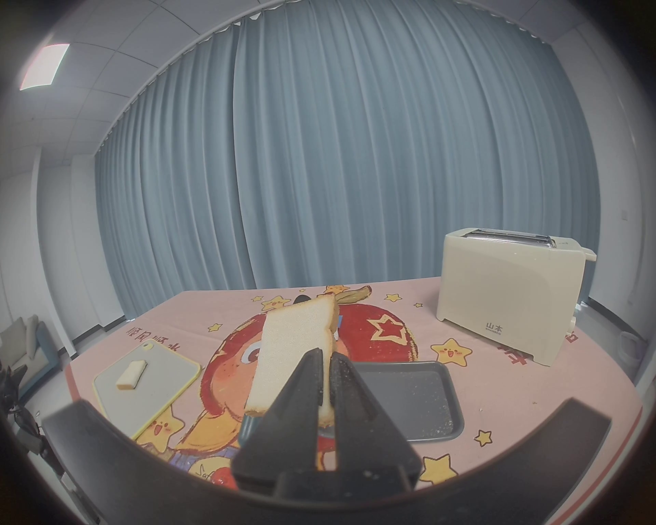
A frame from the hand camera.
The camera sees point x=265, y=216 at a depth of 40.7 in.
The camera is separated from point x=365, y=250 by 39.1 in.
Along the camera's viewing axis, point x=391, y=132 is 31.3 in out.
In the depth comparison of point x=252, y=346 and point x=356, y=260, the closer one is point x=252, y=346.
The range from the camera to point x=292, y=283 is 43.8 in.
